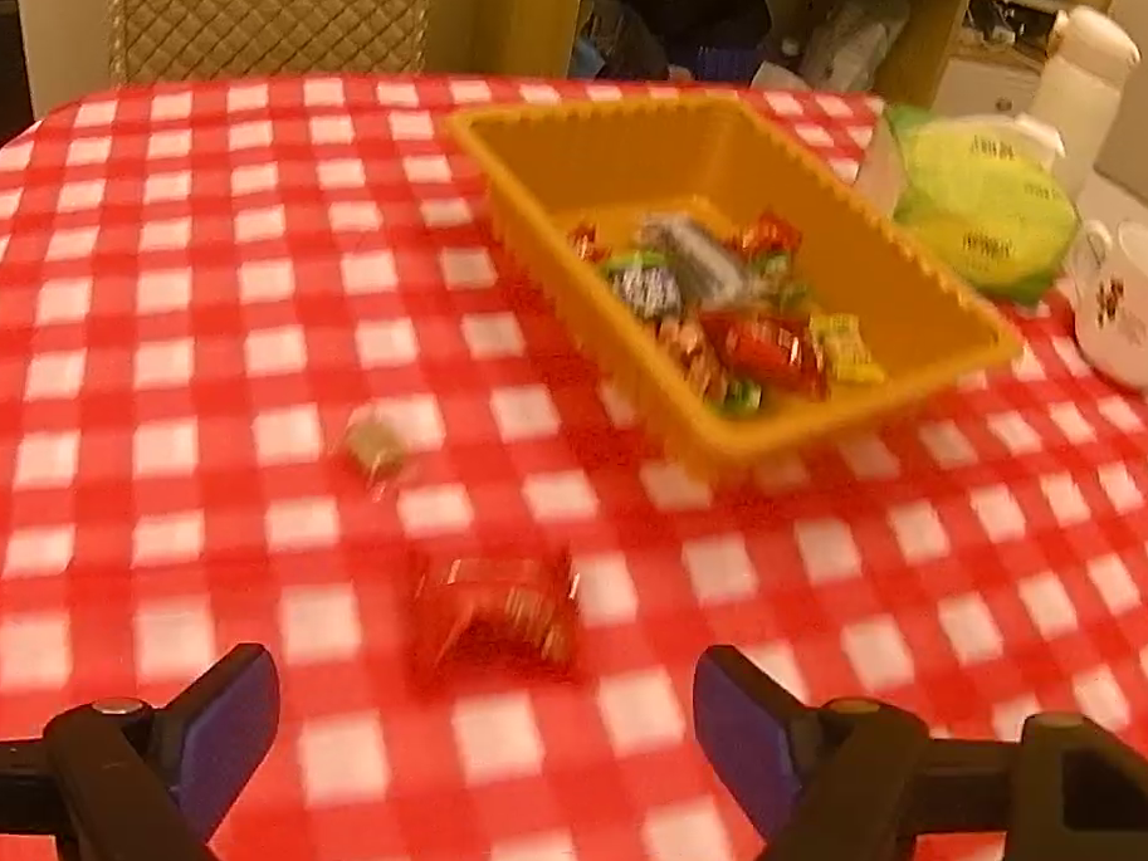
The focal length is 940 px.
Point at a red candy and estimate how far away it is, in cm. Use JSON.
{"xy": [480, 605], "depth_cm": 32.7}
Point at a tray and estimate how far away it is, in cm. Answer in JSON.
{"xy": [703, 157], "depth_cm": 58.9}
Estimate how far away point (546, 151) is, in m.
0.54
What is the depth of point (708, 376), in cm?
44.8
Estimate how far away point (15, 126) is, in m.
2.04
